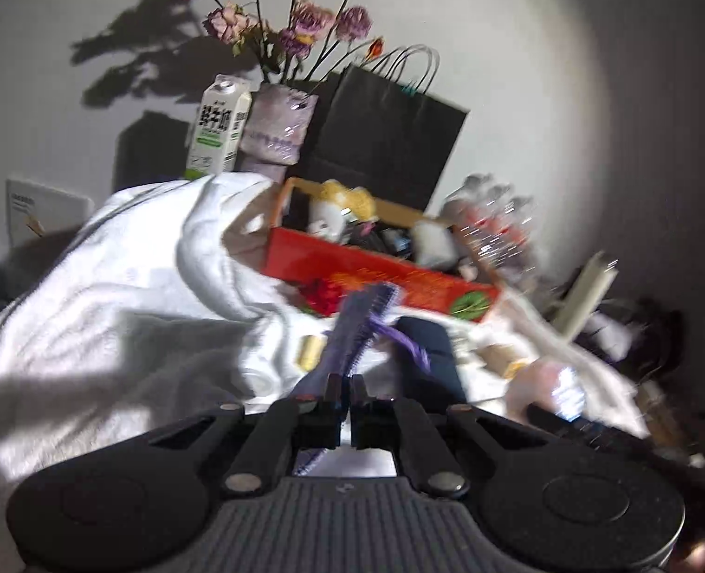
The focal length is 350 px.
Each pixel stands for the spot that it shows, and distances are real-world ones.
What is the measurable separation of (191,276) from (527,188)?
0.758 metres

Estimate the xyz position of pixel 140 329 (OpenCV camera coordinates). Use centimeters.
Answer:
(-18.2, 3.6, 25.7)

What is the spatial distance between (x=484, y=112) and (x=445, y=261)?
0.391 metres

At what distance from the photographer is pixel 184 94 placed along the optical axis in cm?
62.9

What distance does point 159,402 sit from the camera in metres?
0.201

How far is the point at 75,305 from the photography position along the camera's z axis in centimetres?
24.1

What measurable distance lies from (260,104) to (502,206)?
57.8cm

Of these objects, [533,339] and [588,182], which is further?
[588,182]

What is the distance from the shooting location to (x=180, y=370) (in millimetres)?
230

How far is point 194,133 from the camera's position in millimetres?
528

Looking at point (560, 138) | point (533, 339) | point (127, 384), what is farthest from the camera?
point (560, 138)

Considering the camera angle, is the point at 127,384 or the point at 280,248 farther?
the point at 280,248

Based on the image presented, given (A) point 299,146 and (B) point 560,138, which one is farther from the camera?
(B) point 560,138

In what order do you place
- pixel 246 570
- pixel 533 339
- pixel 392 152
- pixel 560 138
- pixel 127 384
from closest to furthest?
pixel 246 570 < pixel 127 384 < pixel 533 339 < pixel 392 152 < pixel 560 138

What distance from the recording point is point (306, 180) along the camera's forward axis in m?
0.574

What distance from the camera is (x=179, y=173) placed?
2.347ft

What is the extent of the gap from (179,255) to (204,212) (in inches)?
2.84

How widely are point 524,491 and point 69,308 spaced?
340 millimetres

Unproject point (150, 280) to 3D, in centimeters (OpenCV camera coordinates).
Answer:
(-21.4, -0.8, 32.4)

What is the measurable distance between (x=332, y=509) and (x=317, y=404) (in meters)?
0.048

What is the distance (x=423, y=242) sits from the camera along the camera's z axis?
1.854 ft

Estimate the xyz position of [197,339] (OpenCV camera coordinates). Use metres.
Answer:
(-0.130, 0.044, 0.267)

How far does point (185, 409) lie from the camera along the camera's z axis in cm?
21.1
